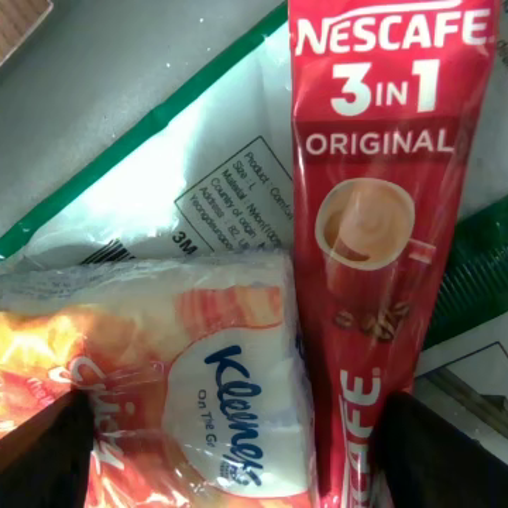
- Which direction and how far sideways to align the fingertips with the packet near (164,333) (inches)?
= 0.4 to the left
